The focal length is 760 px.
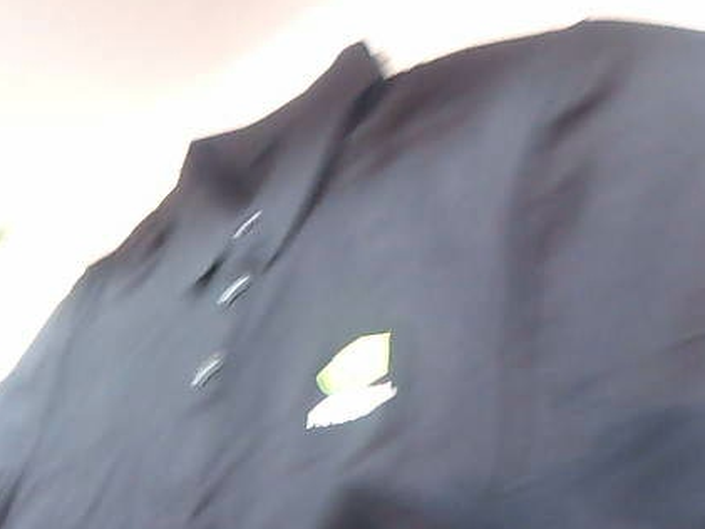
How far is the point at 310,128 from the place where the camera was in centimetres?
41.5

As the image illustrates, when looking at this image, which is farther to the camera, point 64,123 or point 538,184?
point 64,123

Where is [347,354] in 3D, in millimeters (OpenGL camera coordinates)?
(-2, -39, -330)

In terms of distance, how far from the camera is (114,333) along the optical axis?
20.70 inches

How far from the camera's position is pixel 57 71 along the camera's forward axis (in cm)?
55.1

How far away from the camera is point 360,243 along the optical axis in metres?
0.357

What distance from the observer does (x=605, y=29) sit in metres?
0.303

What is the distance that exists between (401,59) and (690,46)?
17.3 centimetres

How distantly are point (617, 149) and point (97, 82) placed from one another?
0.404 meters

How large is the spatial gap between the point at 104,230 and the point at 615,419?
512mm

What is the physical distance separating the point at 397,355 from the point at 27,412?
38.7cm

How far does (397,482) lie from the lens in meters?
0.275

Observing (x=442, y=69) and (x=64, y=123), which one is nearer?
(x=442, y=69)

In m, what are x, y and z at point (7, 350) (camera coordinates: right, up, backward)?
(-0.296, -0.076, -0.694)

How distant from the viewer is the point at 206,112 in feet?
1.823

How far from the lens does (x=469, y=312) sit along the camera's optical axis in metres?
0.284

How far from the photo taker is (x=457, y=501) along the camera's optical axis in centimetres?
25.0

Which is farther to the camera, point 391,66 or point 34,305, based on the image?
point 34,305

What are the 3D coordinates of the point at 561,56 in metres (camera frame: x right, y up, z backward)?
(0.087, 0.086, -0.315)

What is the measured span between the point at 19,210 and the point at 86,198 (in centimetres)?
8.5

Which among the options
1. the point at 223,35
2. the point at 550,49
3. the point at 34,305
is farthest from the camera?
the point at 34,305

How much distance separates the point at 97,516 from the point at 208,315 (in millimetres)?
128

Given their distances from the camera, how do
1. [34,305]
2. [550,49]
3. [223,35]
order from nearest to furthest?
[550,49] < [223,35] < [34,305]
